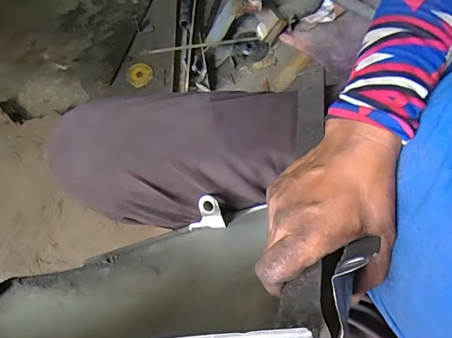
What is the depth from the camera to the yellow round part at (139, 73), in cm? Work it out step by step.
Edge pixels: (126, 75), (153, 75)
True size across the line of sight ≈ 6.6 cm
Size in pixels = 153 − 126 = 27 px
Focal length ≈ 370 px
Depth = focal length × true size ÷ size in pixels = 370 × 6.6 ÷ 27 = 90.4 cm
